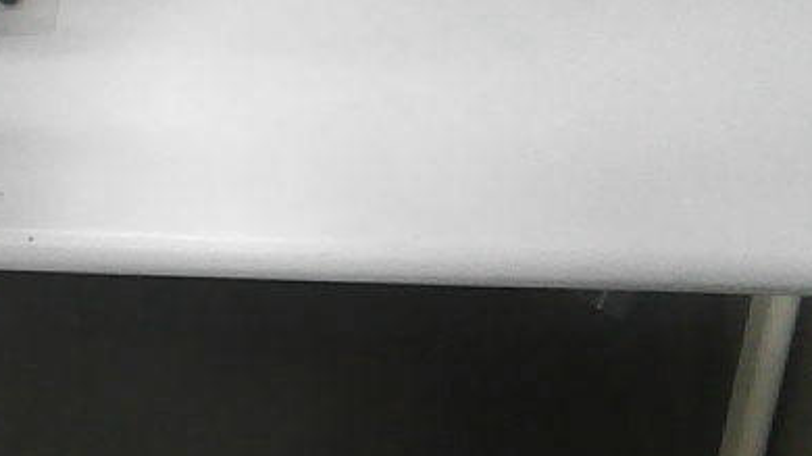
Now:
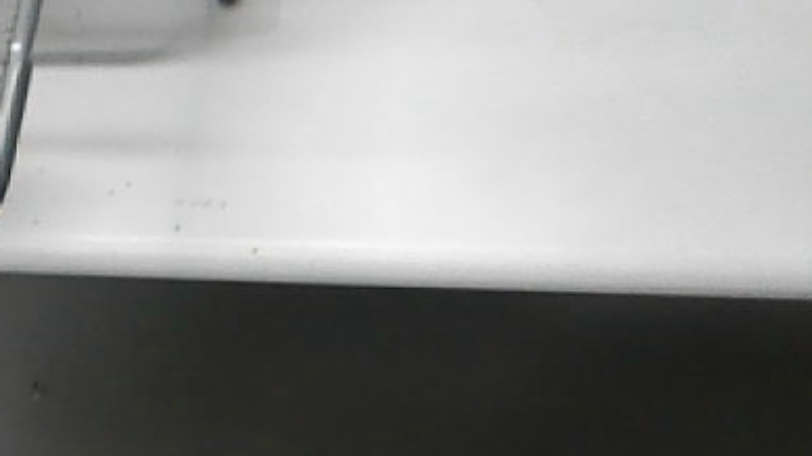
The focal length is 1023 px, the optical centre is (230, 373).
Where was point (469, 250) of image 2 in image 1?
[238, 240]
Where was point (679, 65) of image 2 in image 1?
[422, 79]
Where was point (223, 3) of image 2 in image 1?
[3, 2]
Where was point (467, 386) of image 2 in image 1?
[266, 418]
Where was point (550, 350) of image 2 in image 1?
[343, 384]
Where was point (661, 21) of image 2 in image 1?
[406, 41]
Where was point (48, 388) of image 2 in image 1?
out of view
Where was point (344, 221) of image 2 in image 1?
[121, 212]
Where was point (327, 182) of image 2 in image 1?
[105, 174]
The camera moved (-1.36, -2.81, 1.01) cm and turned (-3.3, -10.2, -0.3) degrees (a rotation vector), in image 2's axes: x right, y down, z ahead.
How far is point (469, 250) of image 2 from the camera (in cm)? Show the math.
Same point in image 1: (238, 240)
Lens distortion: small
Corrected for the turn = (238, 240) rotated by (3.3, 10.2, 0.3) degrees = (424, 177)
Shift in y = 177 − 250 = -73 px
Pixels from centre = 177 − 373 = -196 px
Depth = (focal length × move down − pixels from centre × move ahead) / shift = (1023 × (-2.81) − (-196) × 1.01) / (-73) = (-2874.63 − (-197.96)) / (-73) = -2676.67 / (-73) = 36.7 cm
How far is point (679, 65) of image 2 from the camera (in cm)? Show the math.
Same point in image 1: (422, 79)
Lens distortion: small
Corrected for the turn = (422, 79) rotated by (3.3, 10.2, 0.3) degrees = (627, -2)
Shift in y = -2 − 65 = -67 px
Pixels from centre = -2 − 373 = -375 px
Depth = (focal length × move down − pixels from centre × move ahead) / shift = (1023 × (-2.81) − (-375) × 1.01) / (-67) = (-2874.63 − (-378.75)) / (-67) = -2495.88 / (-67) = 37.3 cm
